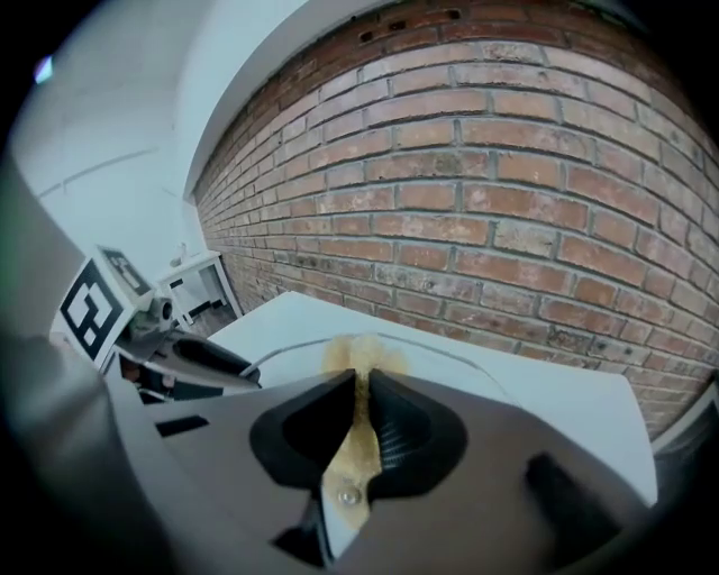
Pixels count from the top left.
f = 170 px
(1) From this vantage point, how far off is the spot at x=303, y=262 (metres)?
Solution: 0.586 meters
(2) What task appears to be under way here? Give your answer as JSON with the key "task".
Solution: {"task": "holding a yellowish-tan object in the gripper over a white table"}
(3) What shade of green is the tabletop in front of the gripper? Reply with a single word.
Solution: White
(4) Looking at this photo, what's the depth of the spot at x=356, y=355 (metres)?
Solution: 0.115 meters
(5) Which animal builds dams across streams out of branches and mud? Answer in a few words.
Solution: The beaver
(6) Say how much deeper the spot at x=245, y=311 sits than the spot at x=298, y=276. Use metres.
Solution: 0.808 meters
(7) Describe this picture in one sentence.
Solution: A wide-angle view shows a gripper with black fingers closed on a yellowish-tan object above a white table, with a brick wall behind it and another device bearing black-and-white square markers to the left.
